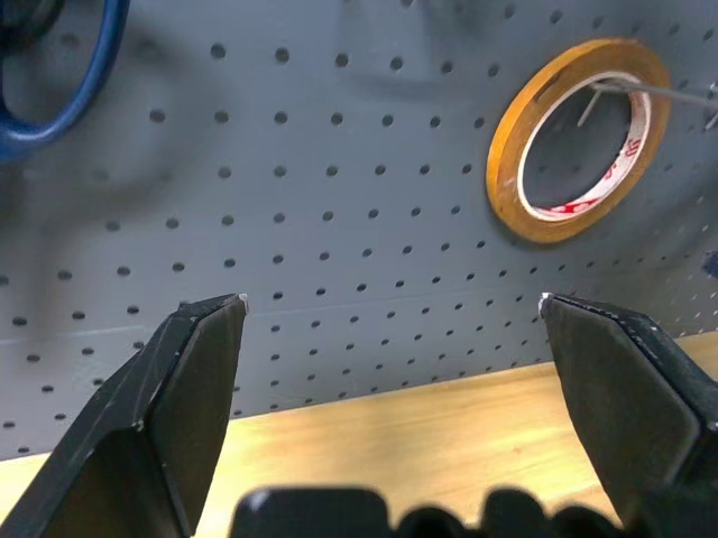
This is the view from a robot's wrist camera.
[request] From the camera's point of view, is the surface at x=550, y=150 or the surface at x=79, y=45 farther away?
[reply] Probably the surface at x=550, y=150.
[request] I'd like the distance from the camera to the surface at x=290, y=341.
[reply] The camera is 0.268 m from the surface at x=290, y=341.
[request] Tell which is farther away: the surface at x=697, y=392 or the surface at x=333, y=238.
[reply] That would be the surface at x=333, y=238.
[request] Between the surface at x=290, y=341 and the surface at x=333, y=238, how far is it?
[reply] Around 0.075 m, point to point.
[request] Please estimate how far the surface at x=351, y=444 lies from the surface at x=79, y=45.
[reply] It comes to 0.252 m.
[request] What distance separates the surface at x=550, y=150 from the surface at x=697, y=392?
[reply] Roughly 0.202 m.
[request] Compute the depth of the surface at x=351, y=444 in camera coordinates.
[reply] Roughly 0.288 m.
